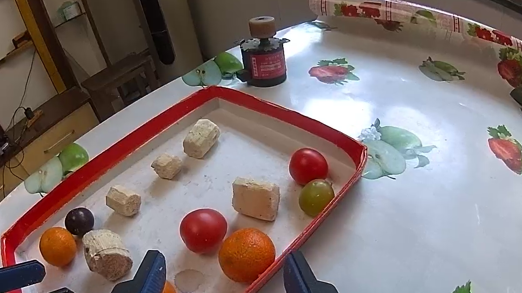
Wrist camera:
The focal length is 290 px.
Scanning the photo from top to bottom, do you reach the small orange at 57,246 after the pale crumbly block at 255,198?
yes

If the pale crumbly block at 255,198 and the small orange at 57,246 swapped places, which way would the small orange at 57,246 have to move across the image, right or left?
right

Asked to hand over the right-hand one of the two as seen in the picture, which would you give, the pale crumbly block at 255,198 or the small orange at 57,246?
the pale crumbly block

